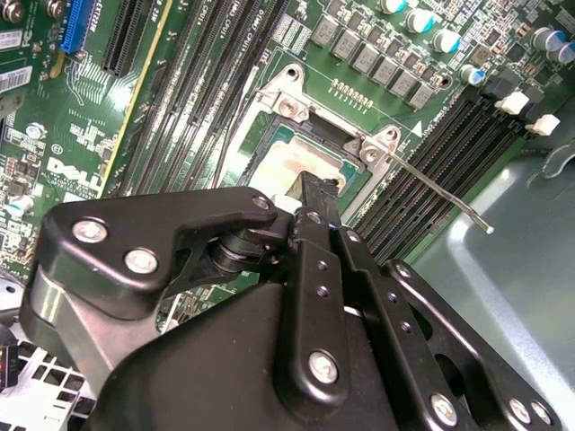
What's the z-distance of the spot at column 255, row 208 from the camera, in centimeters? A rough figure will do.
11 centimeters.
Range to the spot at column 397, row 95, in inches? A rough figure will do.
6 inches.
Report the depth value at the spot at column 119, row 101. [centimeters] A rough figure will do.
16 centimeters.
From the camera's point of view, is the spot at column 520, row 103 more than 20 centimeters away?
No.
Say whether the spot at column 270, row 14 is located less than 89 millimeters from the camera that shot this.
No.
